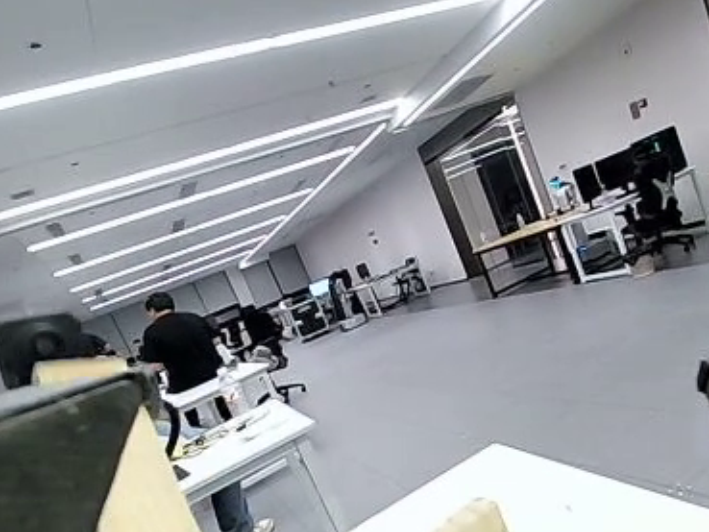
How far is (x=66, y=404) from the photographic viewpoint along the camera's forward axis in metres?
0.083

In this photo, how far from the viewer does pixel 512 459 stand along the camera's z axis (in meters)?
0.804

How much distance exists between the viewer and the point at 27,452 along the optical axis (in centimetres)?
7.4

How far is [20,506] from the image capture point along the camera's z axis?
71 millimetres
